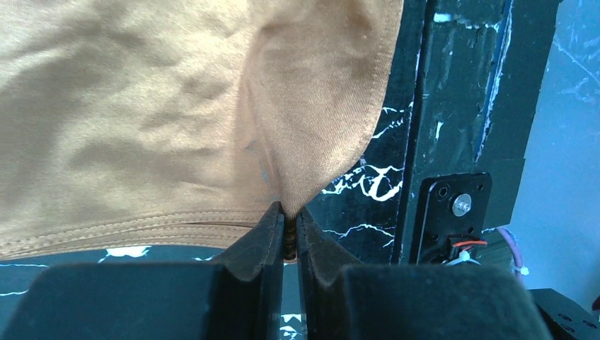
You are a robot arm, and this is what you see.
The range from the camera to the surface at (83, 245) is 160 millimeters.
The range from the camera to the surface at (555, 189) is 302 millimeters.
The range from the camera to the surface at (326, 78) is 130 millimeters.
